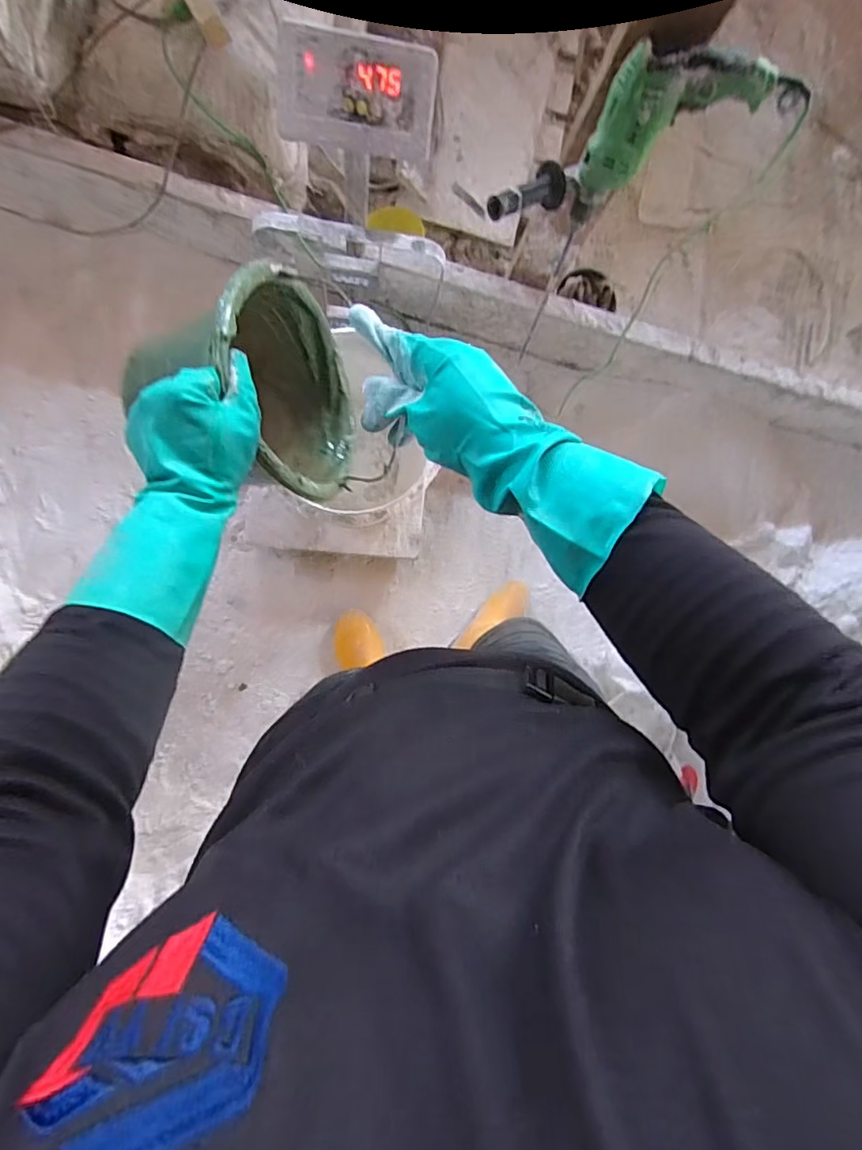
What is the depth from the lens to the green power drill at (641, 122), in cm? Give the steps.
Edge pixels: (487, 218), (804, 81)
True size parallel to the image plane ≈ 48.1 cm
Apparent size = √((804 - 487)² + (218 - 81)²) = 345 px
Focal length ≈ 560 px
Distance from the camera = focal length × true size / apparent size = 560 × 48.1 / 345 = 78.1 cm
